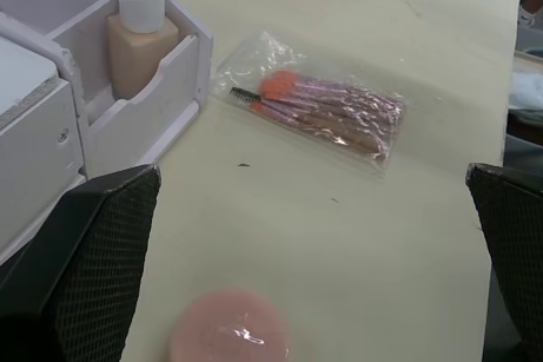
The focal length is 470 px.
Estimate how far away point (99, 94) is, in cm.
27.3
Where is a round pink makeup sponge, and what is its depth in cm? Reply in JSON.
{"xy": [229, 342], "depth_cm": 21.8}
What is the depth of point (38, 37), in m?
0.17
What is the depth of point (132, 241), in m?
0.08
